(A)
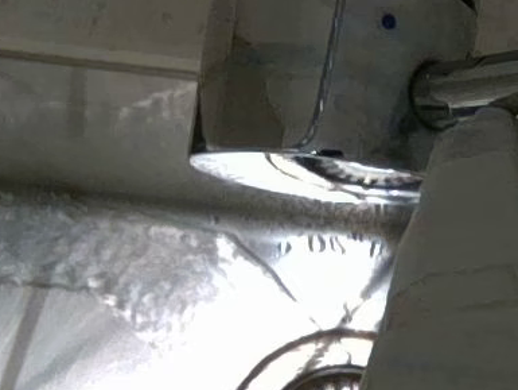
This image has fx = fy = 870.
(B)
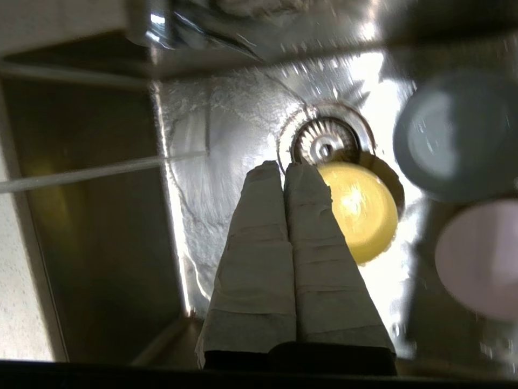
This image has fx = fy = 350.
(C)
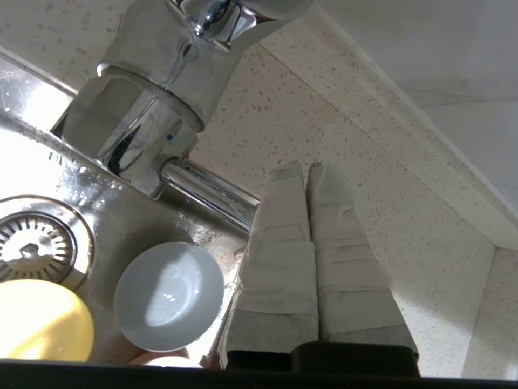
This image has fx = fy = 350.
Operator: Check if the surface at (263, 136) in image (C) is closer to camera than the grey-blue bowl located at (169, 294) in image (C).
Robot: Yes
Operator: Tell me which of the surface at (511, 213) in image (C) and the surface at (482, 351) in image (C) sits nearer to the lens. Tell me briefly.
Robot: The closer one is the surface at (511, 213) in image (C).
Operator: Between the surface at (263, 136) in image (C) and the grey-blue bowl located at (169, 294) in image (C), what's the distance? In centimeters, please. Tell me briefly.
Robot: It's about 24.7 centimeters.
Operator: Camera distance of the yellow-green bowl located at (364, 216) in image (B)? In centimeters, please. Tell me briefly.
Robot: Roughly 36.4 centimeters.
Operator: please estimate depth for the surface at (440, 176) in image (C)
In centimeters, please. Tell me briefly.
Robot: The surface at (440, 176) in image (C) sits about 28.9 centimeters away.
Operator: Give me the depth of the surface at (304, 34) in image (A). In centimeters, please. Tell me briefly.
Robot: 13.6 centimeters or so.
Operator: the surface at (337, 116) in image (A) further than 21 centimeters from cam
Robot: No
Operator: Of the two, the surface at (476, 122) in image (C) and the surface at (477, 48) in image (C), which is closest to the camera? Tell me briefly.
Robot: It looks like the surface at (477, 48) in image (C) is nearer.
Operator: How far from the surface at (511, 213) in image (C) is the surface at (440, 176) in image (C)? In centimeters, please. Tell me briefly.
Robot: It comes to 8.7 centimeters.
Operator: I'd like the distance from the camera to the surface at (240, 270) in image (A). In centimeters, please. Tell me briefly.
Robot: It's roughly 41.3 centimeters from the lens.
